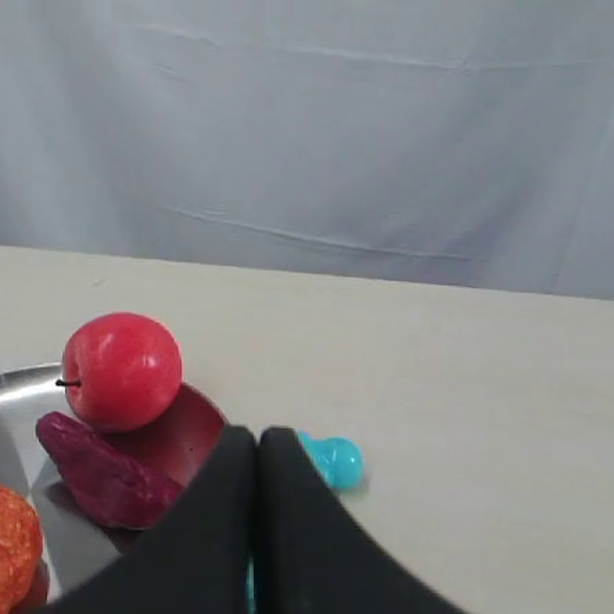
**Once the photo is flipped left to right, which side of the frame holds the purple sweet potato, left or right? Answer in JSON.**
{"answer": "right"}

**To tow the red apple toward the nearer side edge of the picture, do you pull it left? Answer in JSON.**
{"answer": "yes"}

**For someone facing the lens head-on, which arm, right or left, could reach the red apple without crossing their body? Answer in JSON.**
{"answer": "right"}

